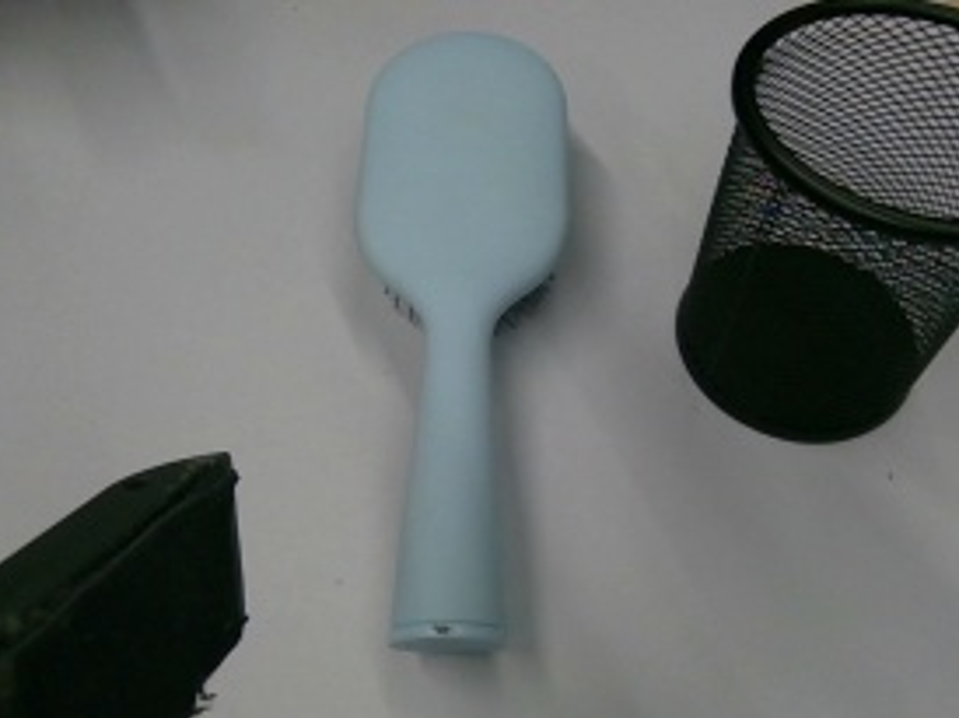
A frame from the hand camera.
Question: how wide would u say the handle seen at <446, 611> is
A. 0.5 cm
B. 1.1 cm
C. 2.3 cm
Answer: C

